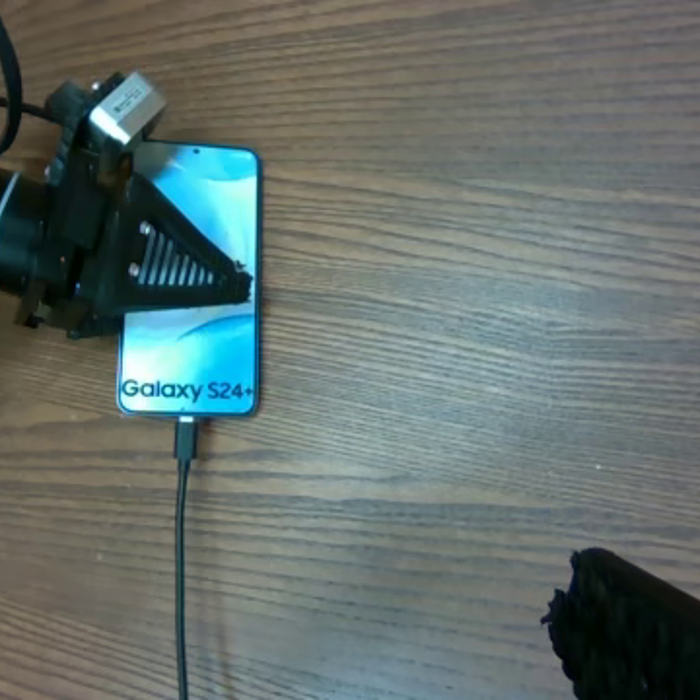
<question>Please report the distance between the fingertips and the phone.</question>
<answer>26.4 centimeters.</answer>
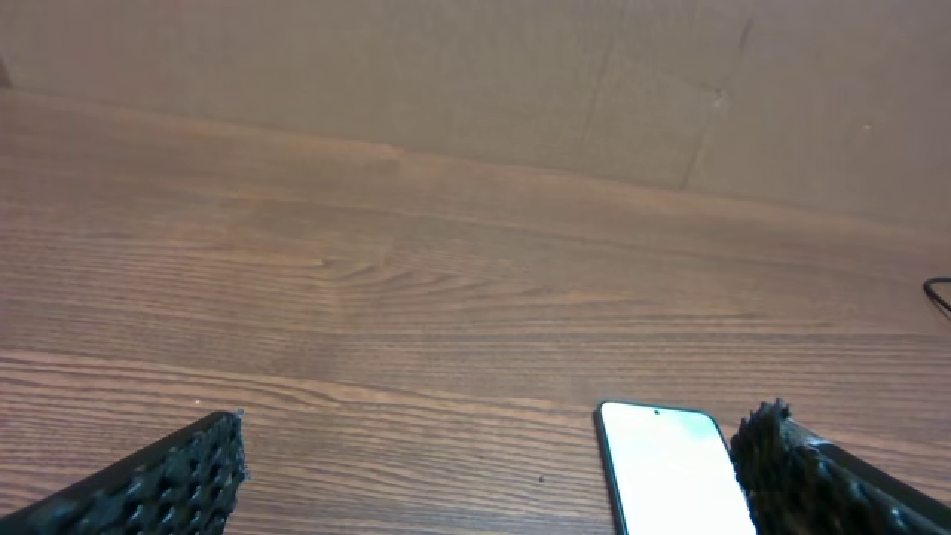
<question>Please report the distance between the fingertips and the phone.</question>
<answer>20.9 centimeters.</answer>
